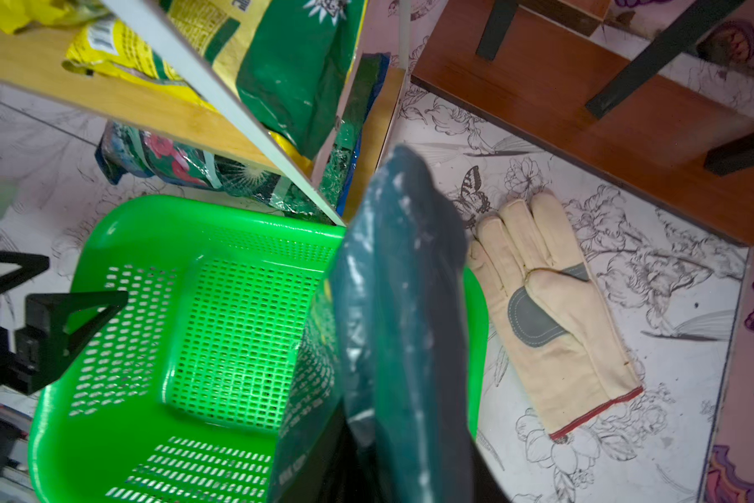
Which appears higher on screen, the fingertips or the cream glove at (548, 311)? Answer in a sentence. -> The cream glove at (548, 311) is higher in the image.
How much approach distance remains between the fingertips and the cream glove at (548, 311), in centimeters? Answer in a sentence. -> Depth-wise, along the approach, the cream glove at (548, 311) lies in front of the fingers by 20.9 cm.
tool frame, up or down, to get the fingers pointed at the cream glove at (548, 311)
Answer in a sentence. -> In gripper coordinates, pointing straight at the cream glove at (548, 311) requires the gripper to move down.
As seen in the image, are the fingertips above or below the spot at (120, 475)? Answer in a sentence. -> The fingertips appear above the spot at (120, 475) in the image.
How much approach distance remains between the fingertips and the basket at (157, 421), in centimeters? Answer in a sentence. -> Depth-wise, along the approach, the basket at (157, 421) lies in front of the fingers by 13.9 cm.
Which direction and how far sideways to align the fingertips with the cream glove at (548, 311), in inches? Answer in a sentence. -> The left/right gap between the gripper fingers and the cream glove at (548, 311) measures 7.1 in right.
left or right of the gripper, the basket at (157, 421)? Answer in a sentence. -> To grasp the basket at (157, 421), the jaws have to slide left.
